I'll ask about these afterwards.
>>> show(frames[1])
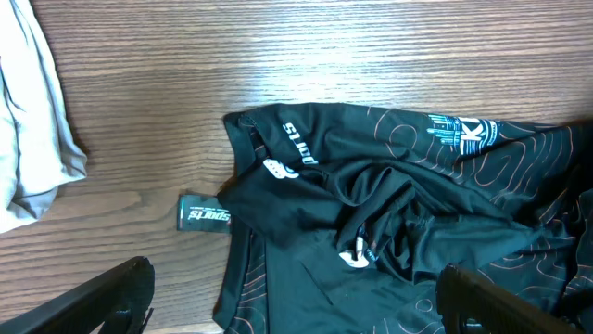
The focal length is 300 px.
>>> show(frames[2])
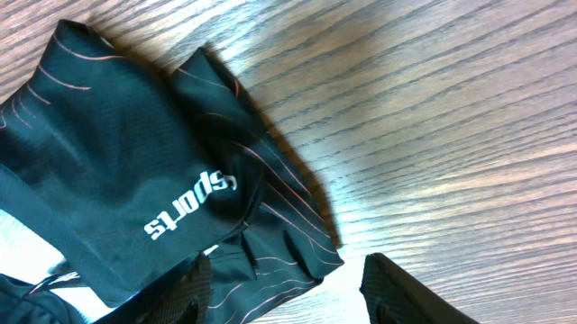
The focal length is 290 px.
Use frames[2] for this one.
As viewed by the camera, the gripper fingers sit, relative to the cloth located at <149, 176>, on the right.
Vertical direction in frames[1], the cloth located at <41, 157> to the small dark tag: down.
